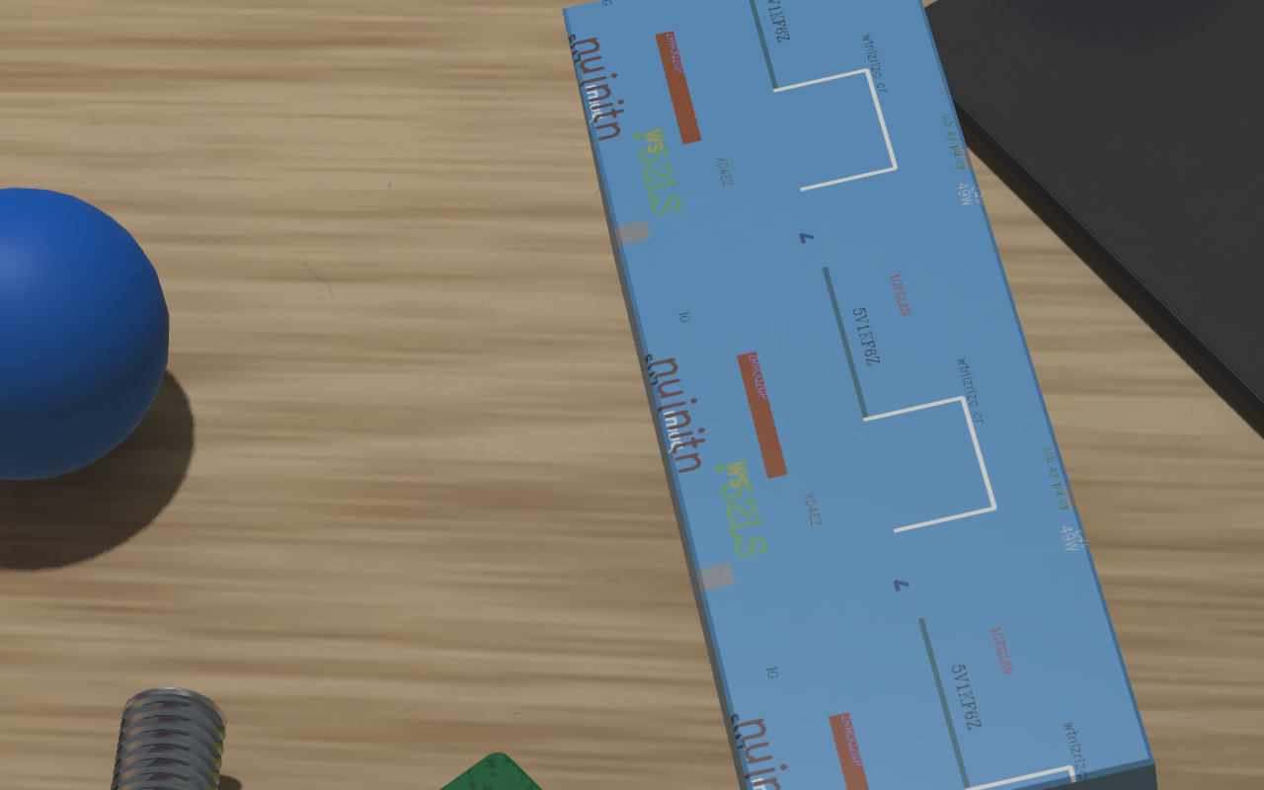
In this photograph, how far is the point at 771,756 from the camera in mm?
842

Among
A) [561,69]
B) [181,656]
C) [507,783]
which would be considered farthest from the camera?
[561,69]

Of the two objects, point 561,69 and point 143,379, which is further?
point 561,69

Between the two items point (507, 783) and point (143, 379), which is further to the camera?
point (143, 379)

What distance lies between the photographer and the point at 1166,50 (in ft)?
3.348

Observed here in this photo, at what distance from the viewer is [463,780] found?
902 millimetres

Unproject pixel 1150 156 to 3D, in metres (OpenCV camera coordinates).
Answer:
(0.102, -0.047, 1.003)

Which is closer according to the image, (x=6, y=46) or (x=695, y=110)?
(x=695, y=110)

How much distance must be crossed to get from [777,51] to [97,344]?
141 mm

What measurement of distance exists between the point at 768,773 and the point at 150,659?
171 millimetres

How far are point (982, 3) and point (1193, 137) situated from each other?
0.191ft

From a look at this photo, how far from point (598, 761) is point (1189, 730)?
108 mm

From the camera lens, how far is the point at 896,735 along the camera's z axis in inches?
33.12

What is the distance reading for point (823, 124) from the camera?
93.2 cm

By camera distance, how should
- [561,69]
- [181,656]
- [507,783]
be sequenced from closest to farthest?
[507,783] < [181,656] < [561,69]

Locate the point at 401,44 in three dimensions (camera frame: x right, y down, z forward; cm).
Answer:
(-4.8, -7.3, 106.2)

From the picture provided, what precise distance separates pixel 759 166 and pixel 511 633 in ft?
0.339

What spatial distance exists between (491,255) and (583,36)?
8.0 centimetres

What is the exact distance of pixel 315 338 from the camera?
3.324 ft

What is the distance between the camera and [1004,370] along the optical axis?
88.8 cm

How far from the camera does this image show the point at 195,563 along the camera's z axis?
0.980m

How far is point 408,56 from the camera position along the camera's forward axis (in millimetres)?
1060

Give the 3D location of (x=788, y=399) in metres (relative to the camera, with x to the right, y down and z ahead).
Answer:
(0.027, 0.001, 0.891)
